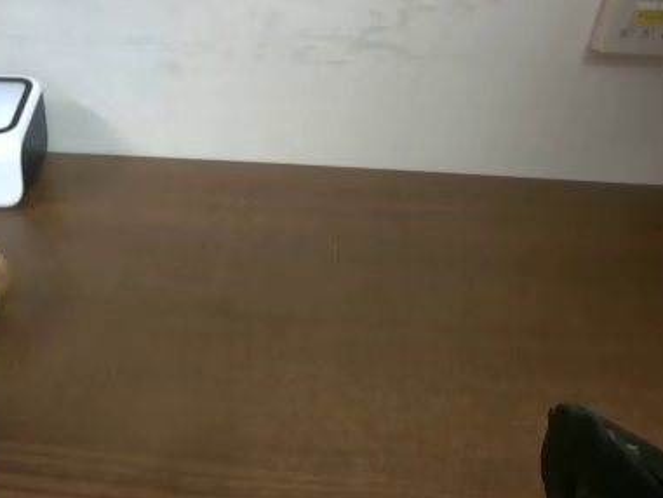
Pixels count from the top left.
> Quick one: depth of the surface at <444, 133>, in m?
Approximately 0.624 m
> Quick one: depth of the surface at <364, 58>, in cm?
Approximately 57.2 cm
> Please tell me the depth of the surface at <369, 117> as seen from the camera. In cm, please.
Approximately 60.7 cm
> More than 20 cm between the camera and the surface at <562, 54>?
Yes
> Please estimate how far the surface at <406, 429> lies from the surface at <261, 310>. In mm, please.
Approximately 129 mm
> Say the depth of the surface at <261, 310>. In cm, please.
Approximately 40.0 cm
